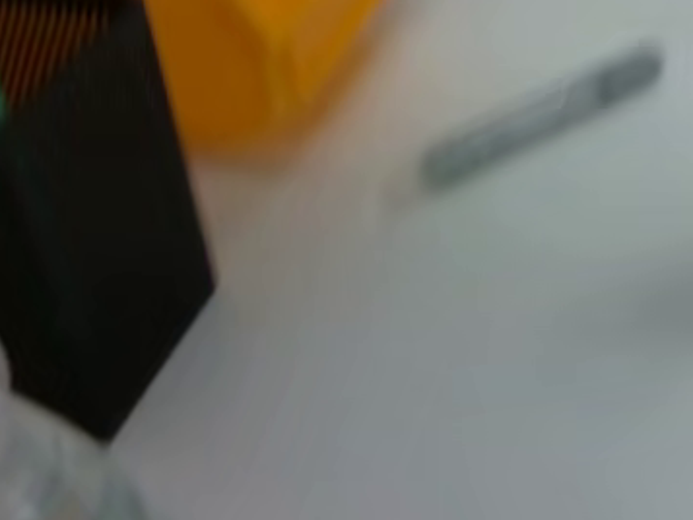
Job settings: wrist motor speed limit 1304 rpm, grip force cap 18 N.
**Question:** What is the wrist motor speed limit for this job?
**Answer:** 1304 rpm

**Question:** quick q: the point @ (542, 115) farther from cam than the point @ (45, 181)?
**Answer:** yes

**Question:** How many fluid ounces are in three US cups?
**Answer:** Three US cups equal 24 US fluid ounces.

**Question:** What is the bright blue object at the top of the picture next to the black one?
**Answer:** It's orange, not blue.

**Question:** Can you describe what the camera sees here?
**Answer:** The view is blurry and shows a pale, mostly empty surface. A dark, box-like object is at the left with an orange object beside it at the top, and a slim grey object lies at the upper right. Something clear and shiny shows in the bottom-left corner.

**Question:** From the viewpoint of this shot, is the spot at pixel (600, 317) under 59 cm away?
**Answer:** yes

**Question:** Roughly how far is the point @ (45, 181) from the point @ (542, 115) in the actual scene? A rough figure will do.
**Answer:** 20 cm

